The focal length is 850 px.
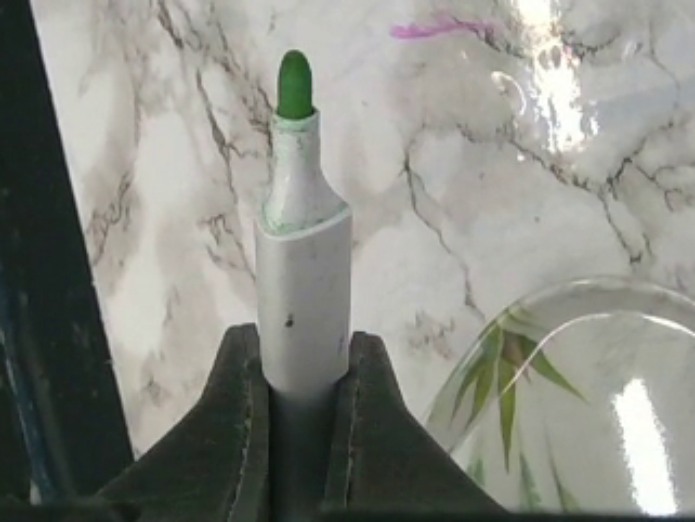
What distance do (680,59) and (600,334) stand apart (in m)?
0.07

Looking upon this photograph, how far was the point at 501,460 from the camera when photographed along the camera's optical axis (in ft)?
0.81

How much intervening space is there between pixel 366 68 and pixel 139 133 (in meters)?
0.10

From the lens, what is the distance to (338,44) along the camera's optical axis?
0.26m

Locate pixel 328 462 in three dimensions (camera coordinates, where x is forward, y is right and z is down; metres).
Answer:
(0.093, -0.002, 0.022)

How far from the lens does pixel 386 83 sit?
255mm

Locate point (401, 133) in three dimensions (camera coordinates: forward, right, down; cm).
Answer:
(25.4, 1.6, -3.8)

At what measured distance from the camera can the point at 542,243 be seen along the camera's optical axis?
0.23m

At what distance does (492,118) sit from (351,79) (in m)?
0.05

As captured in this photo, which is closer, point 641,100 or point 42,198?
point 641,100

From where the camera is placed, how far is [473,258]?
0.25m

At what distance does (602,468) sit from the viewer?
229 mm

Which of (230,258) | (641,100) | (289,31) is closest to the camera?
(641,100)

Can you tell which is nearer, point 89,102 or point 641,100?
point 641,100

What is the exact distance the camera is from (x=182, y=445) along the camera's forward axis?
0.10 metres

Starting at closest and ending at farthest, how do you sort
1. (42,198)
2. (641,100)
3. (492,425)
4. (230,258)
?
1. (641,100)
2. (492,425)
3. (230,258)
4. (42,198)

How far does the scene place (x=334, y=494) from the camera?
0.08 metres

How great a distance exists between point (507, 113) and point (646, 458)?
9.9 centimetres

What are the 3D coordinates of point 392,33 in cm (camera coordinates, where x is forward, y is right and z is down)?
(25.1, 1.4, -6.8)

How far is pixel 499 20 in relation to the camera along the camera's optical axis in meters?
0.23

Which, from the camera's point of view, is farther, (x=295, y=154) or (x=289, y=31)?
(x=289, y=31)

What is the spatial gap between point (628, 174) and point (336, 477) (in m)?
0.16

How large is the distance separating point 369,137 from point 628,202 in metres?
0.08
